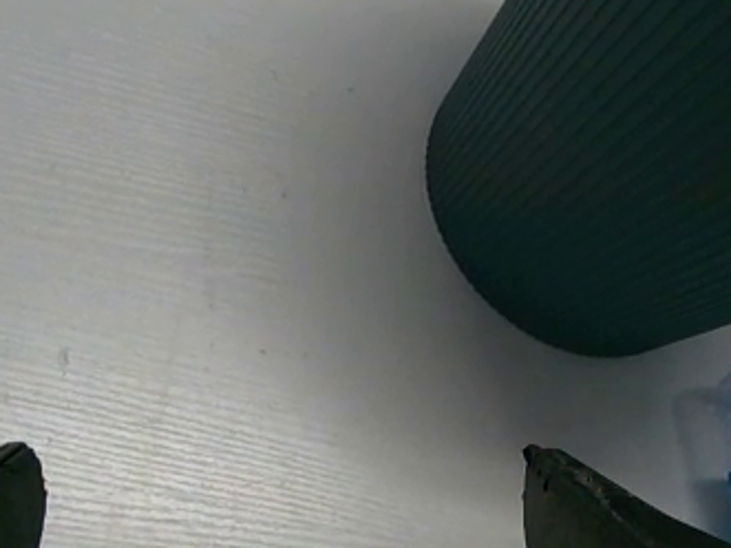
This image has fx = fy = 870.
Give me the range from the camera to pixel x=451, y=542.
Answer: 0.350 m
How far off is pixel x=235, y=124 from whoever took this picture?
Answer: 0.389 m
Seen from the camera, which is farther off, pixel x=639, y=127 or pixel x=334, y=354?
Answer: Pixel x=334, y=354
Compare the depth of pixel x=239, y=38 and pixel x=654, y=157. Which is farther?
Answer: Pixel x=239, y=38
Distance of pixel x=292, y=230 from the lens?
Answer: 0.379 m
